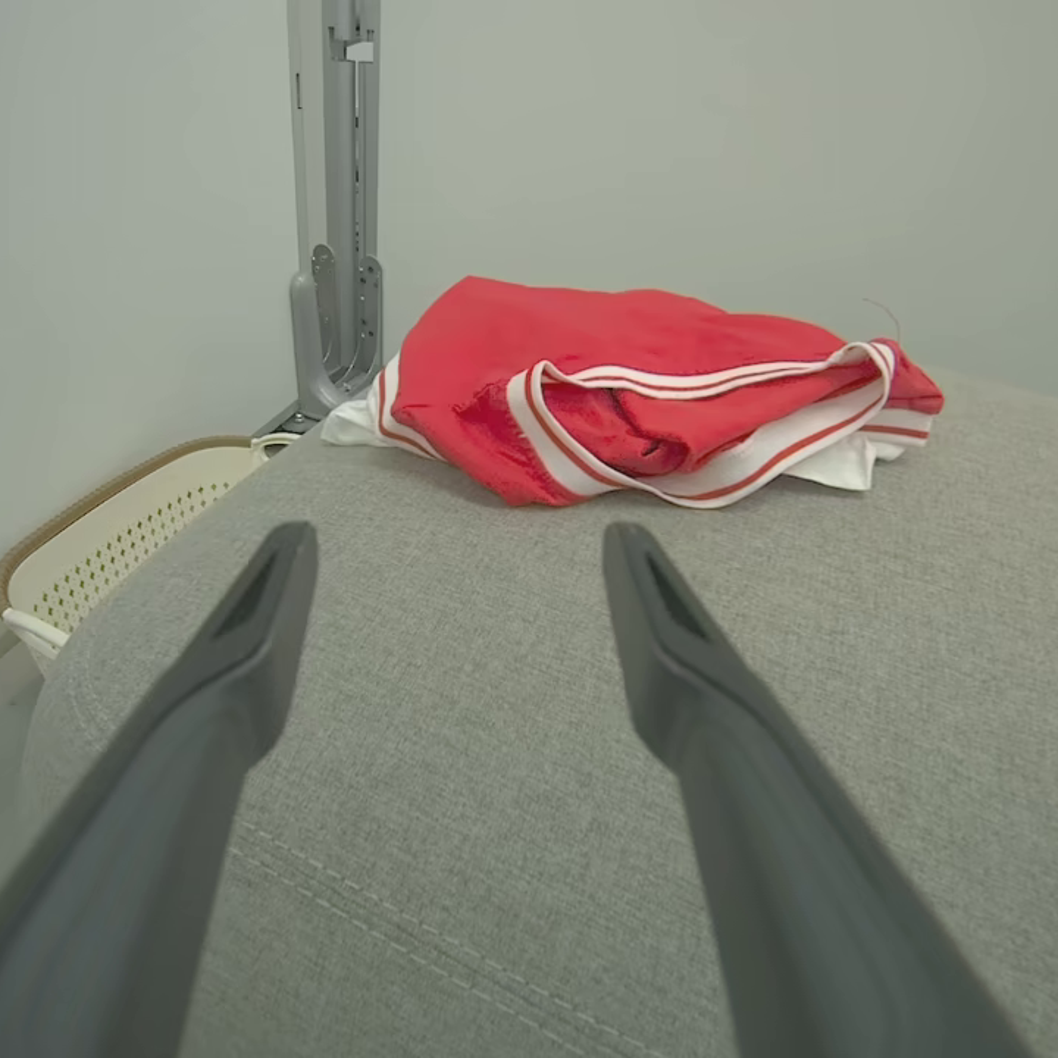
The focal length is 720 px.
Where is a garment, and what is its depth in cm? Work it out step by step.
Position in the image: (584, 394)
Opposite edges: (373, 382), (930, 423)
Size in pixels = sqrt((930 - 373)**2 + (423 - 382)**2) = 559 px
Real size ~ 26.4 cm
Distance from the camera = focal length * real size / size in pixels = 720 * 26.4 / 559 = 34.0 cm
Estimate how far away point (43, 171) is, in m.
0.52
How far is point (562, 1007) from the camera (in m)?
0.19
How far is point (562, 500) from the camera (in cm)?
31.0
